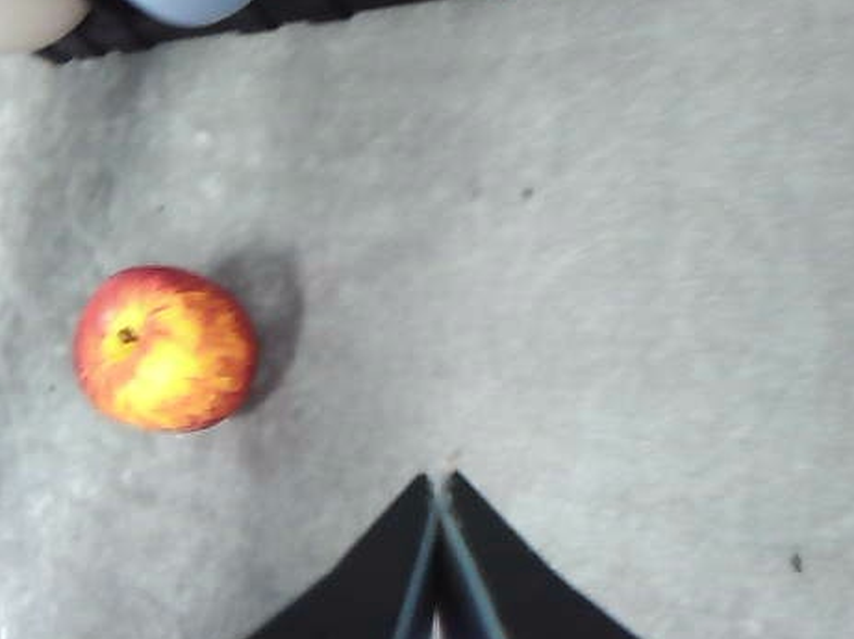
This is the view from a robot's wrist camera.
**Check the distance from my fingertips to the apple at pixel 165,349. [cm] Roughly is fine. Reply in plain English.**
About 24 cm straight-line.

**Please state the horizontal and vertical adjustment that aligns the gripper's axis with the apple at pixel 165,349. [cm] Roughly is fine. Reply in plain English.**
It's 11 cm left and 6 cm down.

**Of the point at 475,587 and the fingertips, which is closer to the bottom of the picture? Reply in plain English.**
The point at 475,587 is closer to the bottom edge than the fingertips.

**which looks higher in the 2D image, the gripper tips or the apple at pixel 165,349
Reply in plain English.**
In the 2D image, the apple at pixel 165,349 appears higher than the gripper tips.

